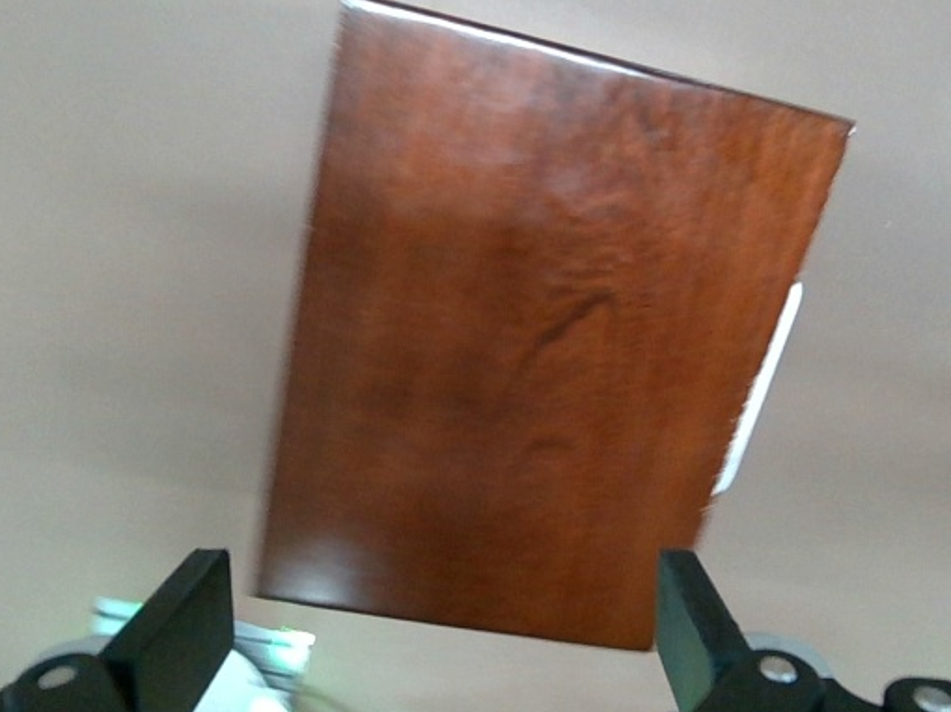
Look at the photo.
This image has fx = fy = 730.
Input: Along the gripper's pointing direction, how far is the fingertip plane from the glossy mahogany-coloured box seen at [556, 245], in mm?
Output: about 212 millimeters
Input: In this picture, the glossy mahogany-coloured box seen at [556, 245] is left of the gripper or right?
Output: right
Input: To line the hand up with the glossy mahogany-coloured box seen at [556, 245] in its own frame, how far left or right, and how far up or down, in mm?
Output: right by 44 millimeters, up by 72 millimeters
